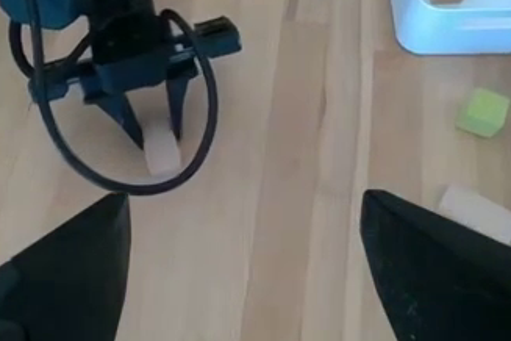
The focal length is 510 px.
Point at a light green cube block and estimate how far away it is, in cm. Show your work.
Pixel: (483, 113)
Endpoints: (477, 133), (491, 91)
Span in pixels = √((491 - 477)² + (133 - 91)²) = 44 px
Actual span ≈ 3.8 cm
Distance from the camera = focal length · actual span / span in pixels = 510 · 3.8 / 44 = 44.0 cm
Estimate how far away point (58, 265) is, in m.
0.070
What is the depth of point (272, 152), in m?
0.471
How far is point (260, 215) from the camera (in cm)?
44.9
